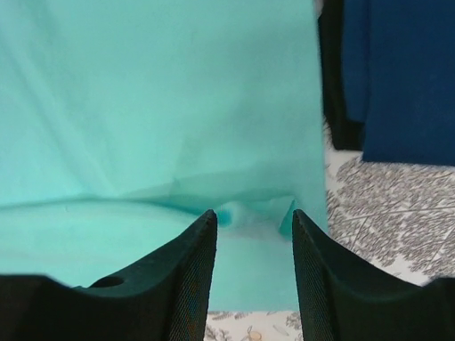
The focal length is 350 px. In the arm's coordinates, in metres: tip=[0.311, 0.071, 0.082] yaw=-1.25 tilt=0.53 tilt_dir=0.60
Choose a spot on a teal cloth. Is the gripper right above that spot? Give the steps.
Teal cloth: at (146, 97)
Spot straight below the gripper: (274, 162)
Error right in the image ≈ -0.079 m
Error up in the image ≈ 0.038 m
Image right, in the arm's axes = (cos(yaw), sin(yaw)) = (cos(-1.25), sin(-1.25)) = (0.315, -0.949)
Image up, in the arm's axes = (-sin(yaw), cos(yaw)) = (0.949, 0.315)
Move = error right * image right + error up * image up = -0.079 * (0.315, -0.949) + 0.038 * (0.949, 0.315) = (0.011, 0.087) m
New position = tip + move = (0.311, 0.071) + (0.011, 0.087) = (0.322, 0.158) m
Length of the move = sqrt(0.011^2 + 0.087^2) = 0.088 m
Lined up (within 0.02 m)? 0.088 >= 0.02, so no
